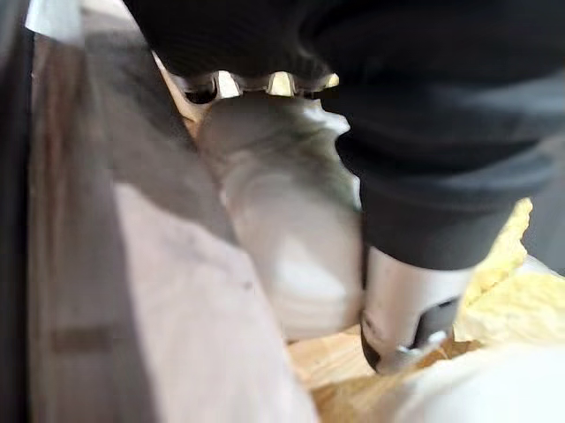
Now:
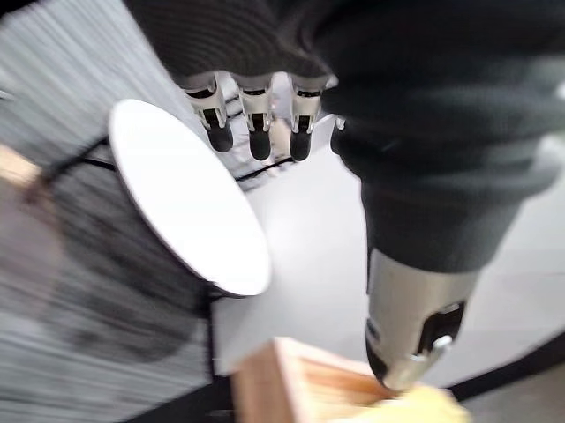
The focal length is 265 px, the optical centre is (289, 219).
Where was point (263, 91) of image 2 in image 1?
on the gripper
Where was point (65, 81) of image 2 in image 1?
out of view
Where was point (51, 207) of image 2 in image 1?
out of view
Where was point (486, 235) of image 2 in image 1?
on the gripper
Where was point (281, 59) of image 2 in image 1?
on the gripper
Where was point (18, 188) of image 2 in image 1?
out of view
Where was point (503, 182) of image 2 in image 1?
on the gripper
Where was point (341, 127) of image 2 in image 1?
on the gripper
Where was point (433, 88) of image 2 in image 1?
on the gripper
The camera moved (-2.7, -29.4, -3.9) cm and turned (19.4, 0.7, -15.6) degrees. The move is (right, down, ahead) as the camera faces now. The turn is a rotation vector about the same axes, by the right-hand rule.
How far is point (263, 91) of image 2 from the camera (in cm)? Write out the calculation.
In image 1: it moves with the camera, so can't triangulate
Estimated depth ≈ 14.7 cm
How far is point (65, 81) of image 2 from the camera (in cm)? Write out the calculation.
In image 1: out of view, so can't triangulate
Estimated depth ≈ 106.0 cm
